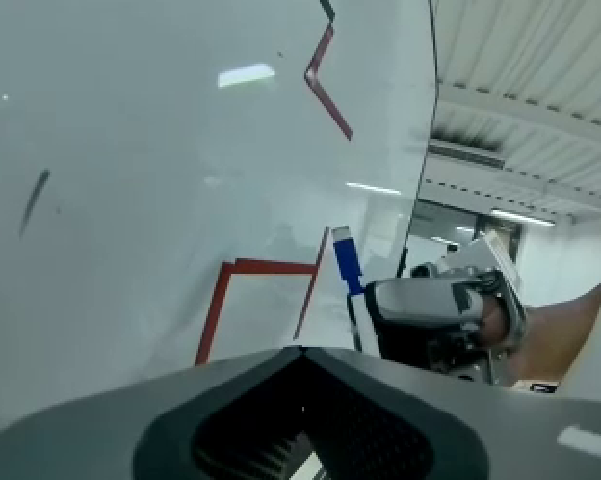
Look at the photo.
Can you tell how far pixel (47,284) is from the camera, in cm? Somewhere near 8.6 cm.
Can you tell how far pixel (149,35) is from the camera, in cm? Somewhere near 9.1 cm.
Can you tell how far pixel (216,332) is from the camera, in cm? Somewhere near 18.2 cm.
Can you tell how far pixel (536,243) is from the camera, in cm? Somewhere near 468.1 cm.
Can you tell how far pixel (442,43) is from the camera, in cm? Somewhere near 192.5 cm.
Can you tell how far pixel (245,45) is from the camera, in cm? Somewhere near 13.5 cm.
